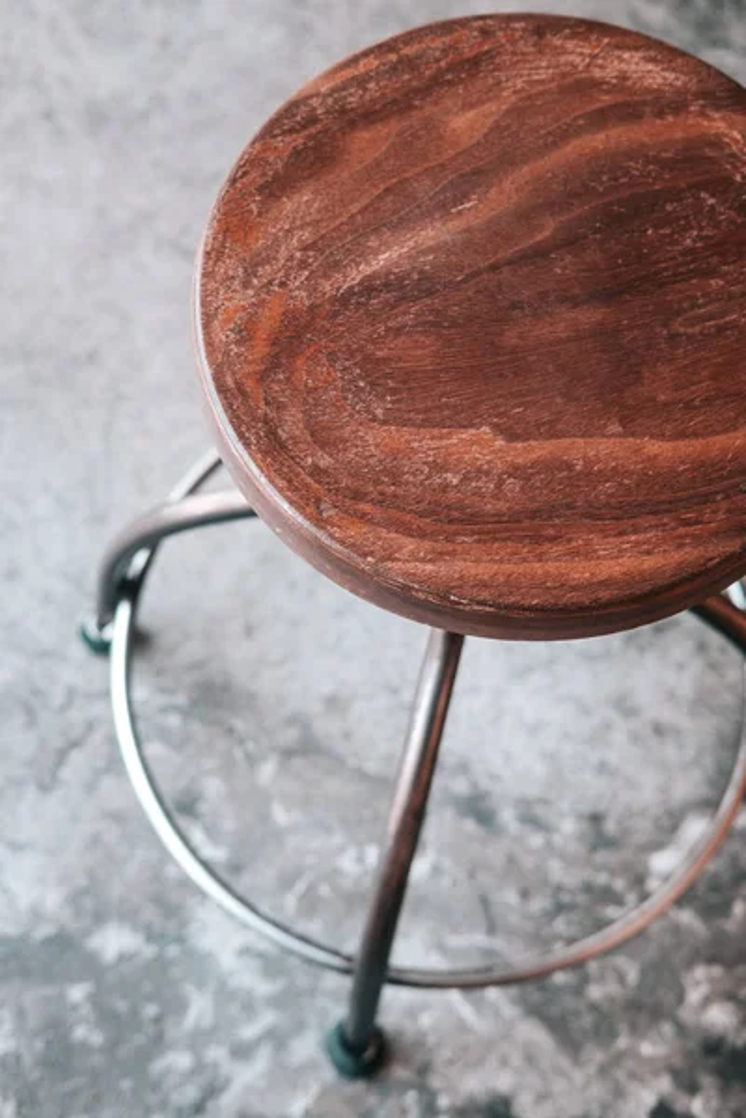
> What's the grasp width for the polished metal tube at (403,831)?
roughly 21 millimetres
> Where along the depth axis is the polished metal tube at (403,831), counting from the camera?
roughly 1255 millimetres
